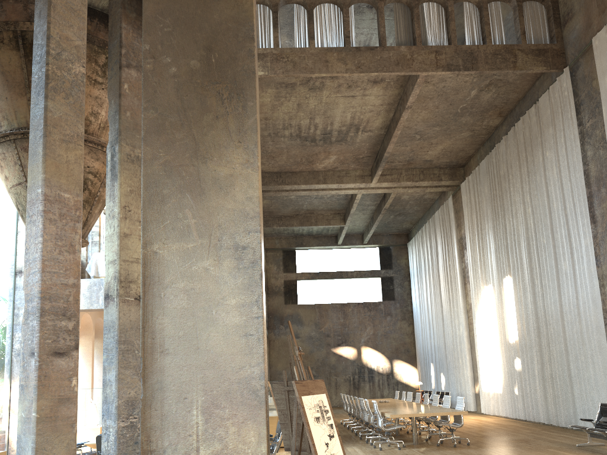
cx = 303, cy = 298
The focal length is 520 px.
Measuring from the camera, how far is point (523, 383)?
15.3m

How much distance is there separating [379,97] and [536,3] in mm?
4502

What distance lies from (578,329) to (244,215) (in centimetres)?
1041

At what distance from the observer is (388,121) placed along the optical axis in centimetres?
1619

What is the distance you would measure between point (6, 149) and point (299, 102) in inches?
375

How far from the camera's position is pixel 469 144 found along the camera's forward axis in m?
18.1

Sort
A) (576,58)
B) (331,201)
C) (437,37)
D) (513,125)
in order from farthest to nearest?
(331,201)
(513,125)
(437,37)
(576,58)

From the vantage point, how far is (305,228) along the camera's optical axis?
2730 centimetres

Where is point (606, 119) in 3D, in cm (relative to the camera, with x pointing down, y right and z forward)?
(-379, 645, 1110)

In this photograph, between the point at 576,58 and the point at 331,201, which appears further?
the point at 331,201

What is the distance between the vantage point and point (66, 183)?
13.6 feet

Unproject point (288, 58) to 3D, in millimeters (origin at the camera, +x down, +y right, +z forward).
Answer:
(-5781, -365, 12565)

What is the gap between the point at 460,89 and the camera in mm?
14560

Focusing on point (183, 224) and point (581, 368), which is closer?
point (183, 224)

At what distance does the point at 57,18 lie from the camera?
4.28 m

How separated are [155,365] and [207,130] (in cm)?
225

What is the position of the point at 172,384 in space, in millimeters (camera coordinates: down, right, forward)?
(760, -1143, 4556)

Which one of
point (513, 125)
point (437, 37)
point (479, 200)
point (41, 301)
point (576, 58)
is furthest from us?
point (479, 200)

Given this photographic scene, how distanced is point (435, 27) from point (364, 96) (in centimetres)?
250

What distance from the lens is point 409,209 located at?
24907 millimetres

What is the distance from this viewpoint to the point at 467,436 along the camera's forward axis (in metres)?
12.7

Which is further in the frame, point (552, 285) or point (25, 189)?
point (552, 285)

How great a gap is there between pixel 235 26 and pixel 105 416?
4275 mm
